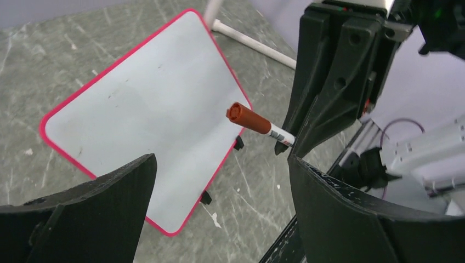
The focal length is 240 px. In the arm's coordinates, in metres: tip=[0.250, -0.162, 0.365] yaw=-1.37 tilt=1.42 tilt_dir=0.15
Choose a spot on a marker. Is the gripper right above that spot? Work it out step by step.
Marker: at (241, 116)
Where the gripper would land: (162, 227)
Gap right in the image: about 0.003 m
Gap up in the image: about 0.020 m
Image right, in the arm's axes = (cos(yaw), sin(yaw)) = (cos(-1.37), sin(-1.37)) = (0.199, -0.980)
Image up, in the arm's axes = (-sin(yaw), cos(yaw)) = (0.980, 0.199)
Move = gap right * image right + gap up * image up = 0.003 * (0.199, -0.980) + 0.020 * (0.980, 0.199) = (0.020, 0.001) m
Target = tip + move = (0.250, -0.162) + (0.020, 0.001) = (0.270, -0.161) m
Distance to move = sqrt(0.020^2 + 0.001^2) = 0.02002 m
Lined up (within 0.02 m)? 0.02002 >= 0.02, so no
